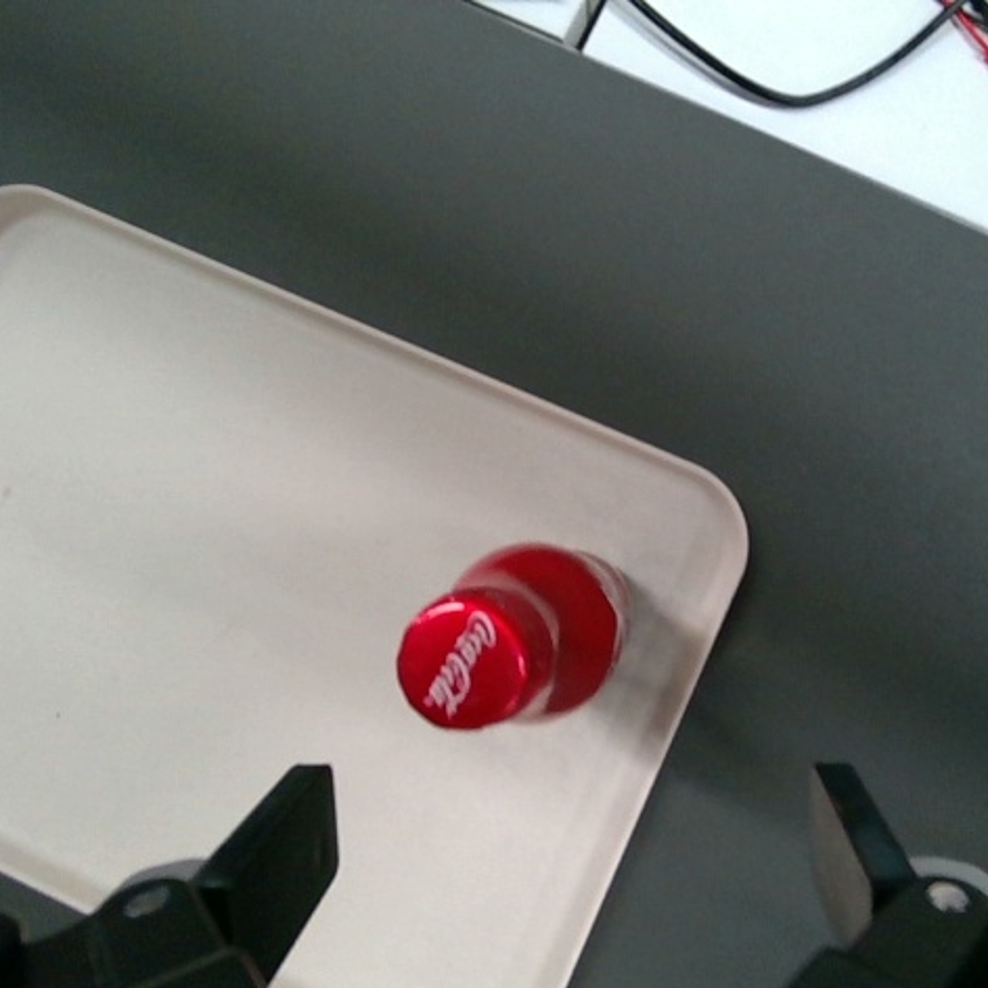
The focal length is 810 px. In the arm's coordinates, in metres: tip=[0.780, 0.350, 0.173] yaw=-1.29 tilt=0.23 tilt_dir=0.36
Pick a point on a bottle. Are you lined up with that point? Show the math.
Bottle: at (524, 639)
Going straight down, the gripper lands at: (594, 700)
Gap right in the picture ≈ -0.013 m
Gap up in the picture ≈ 0.024 m
Picture right, in the arm's axes = (cos(yaw), sin(yaw)) = (cos(-1.29), sin(-1.29)) = (0.277, -0.961)
Picture up, in the arm's axes = (-sin(yaw), cos(yaw)) = (0.961, 0.277)
Move = gap right · picture right + gap up · picture up = -0.013 · (0.277, -0.961) + 0.024 · (0.961, 0.277) = (0.019, 0.019) m
Target = tip + move = (0.780, 0.350) + (0.019, 0.019) = (0.799, 0.369) m
Distance to move = √(0.019² + 0.019²) = 0.027 m
Lined up (within 0.02 m)? 0.027 ≥ 0.02, so no
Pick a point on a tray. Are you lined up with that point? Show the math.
Tray: at (208, 486)
Going straight down, the gripper lands at: (594, 700)
Gap right in the picture ≈ -0.171 m
Gap up in the picture ≈ 0.084 m
Picture right, in the arm's axes = (cos(yaw), sin(yaw)) = (cos(-1.29), sin(-1.29)) = (0.277, -0.961)
Picture up, in the arm's axes = (-sin(yaw), cos(yaw)) = (0.961, 0.277)
Move = gap right · picture right + gap up · picture up = -0.171 · (0.277, -0.961) + 0.084 · (0.961, 0.277) = (0.033, 0.188) m
Target = tip + move = (0.780, 0.350) + (0.033, 0.188) = (0.813, 0.538) m
Distance to move = √(0.033² + 0.188²) = 0.191 m
Lined up (within 0.02 m)? 0.191 ≥ 0.02, so no
